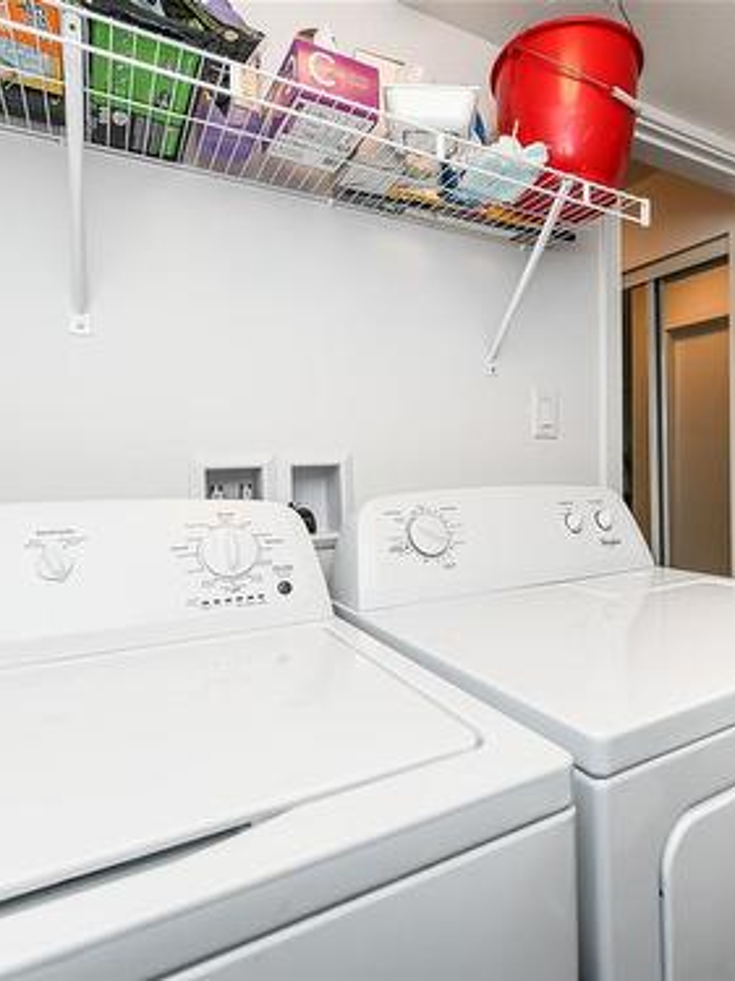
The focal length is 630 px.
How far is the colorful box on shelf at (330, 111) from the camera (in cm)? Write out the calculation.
Edges: (308, 37), (308, 184)
Actual size ≈ 24.1 cm
Apparent size = 184 − 37 = 147 px
Distance = focal length × actual size / apparent size = 630 × 24.1 / 147 = 103.3 cm
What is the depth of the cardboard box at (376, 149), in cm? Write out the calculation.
Edges: (389, 54), (370, 195)
Actual size ≈ 26.6 cm
Apparent size = √((389 − 370)² + (195 − 54)²) = 142 px
Distance = focal length × actual size / apparent size = 630 × 26.6 / 142 = 118.0 cm
